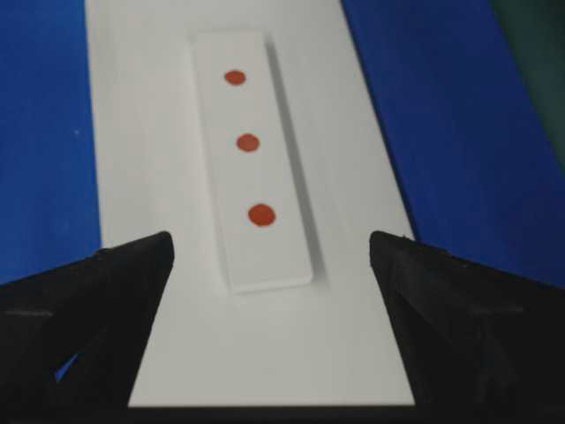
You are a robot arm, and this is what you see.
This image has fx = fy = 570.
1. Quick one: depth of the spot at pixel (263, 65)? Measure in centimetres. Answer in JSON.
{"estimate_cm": 45.5}
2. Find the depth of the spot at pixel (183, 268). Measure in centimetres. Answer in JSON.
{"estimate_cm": 39.5}
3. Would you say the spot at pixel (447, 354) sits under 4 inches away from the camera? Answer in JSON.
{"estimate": false}
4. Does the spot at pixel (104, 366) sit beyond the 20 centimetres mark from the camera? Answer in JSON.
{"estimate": false}
